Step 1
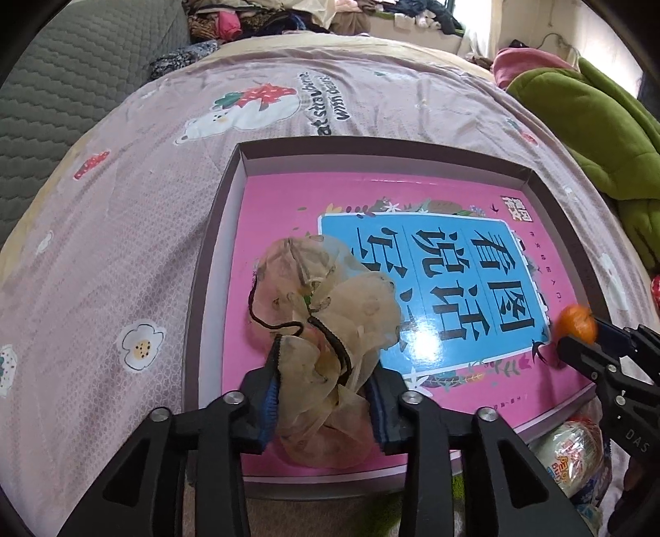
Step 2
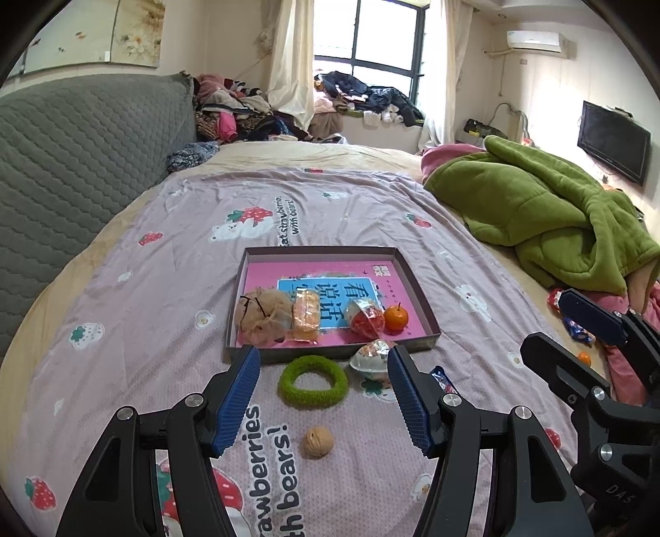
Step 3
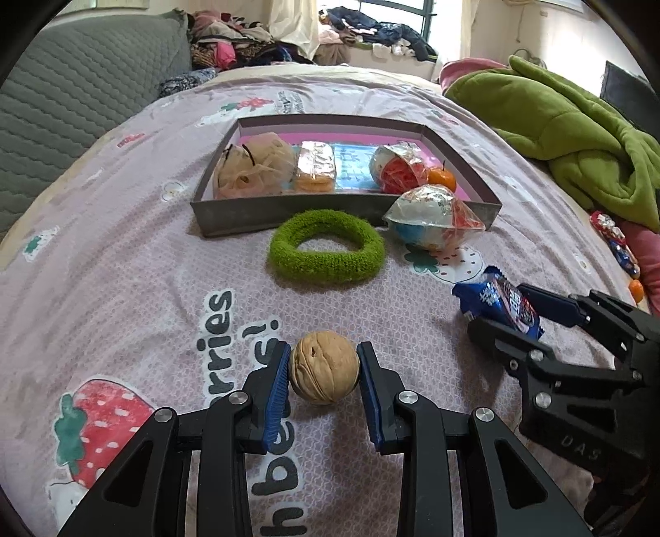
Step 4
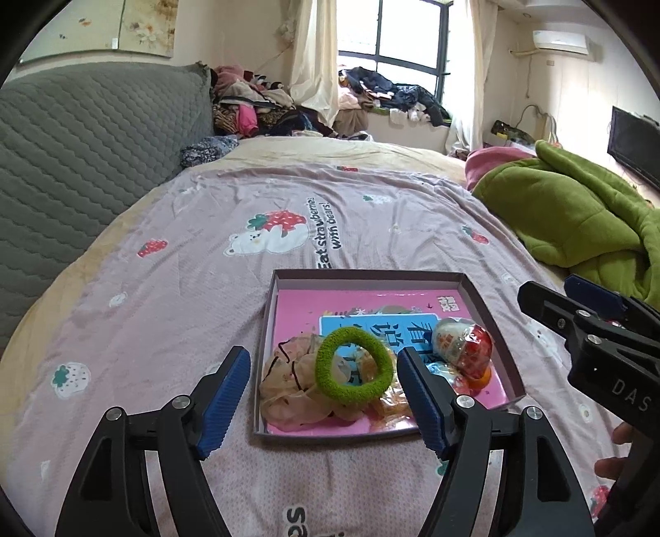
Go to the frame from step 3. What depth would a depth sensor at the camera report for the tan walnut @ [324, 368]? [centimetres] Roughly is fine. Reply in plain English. Maybe 10 centimeters.
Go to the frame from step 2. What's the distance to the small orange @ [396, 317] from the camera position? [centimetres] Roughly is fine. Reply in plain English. About 36 centimeters.
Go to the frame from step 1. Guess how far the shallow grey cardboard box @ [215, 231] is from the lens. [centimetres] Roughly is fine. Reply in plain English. It's roughly 14 centimeters from the lens.
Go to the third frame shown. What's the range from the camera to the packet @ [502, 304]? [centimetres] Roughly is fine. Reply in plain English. Approximately 12 centimeters.
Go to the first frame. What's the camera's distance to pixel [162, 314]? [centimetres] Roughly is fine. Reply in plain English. Roughly 13 centimeters.
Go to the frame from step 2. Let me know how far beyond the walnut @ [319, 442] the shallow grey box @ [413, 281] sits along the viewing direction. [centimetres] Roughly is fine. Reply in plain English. Looks like 22 centimeters.
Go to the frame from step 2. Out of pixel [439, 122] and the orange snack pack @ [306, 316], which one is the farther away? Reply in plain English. Pixel [439, 122] is the more distant one.
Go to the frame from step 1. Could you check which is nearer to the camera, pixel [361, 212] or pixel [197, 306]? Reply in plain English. Pixel [197, 306] is closer to the camera.
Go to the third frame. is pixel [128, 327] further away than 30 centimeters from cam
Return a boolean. False
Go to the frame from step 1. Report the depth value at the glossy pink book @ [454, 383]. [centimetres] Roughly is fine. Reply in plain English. 12 centimeters, roughly.
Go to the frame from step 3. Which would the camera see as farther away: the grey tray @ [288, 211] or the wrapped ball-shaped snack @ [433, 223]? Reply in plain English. I'd go with the grey tray.
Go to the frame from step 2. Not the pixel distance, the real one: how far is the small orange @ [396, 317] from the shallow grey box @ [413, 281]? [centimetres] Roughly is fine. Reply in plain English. Looks like 10 centimeters.
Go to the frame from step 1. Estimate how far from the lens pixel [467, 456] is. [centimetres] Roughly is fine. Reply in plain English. Roughly 6 centimeters.
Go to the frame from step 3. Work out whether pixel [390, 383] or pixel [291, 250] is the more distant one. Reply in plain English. Pixel [291, 250] is the farther one.
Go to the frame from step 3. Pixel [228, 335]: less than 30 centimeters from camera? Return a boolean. True
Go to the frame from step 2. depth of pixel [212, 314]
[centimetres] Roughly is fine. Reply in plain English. Its depth is about 36 centimeters.
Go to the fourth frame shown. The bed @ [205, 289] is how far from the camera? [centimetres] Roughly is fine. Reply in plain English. I'd estimate 35 centimeters.
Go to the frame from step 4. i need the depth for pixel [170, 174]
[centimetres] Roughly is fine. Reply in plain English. It's roughly 86 centimeters from the lens.
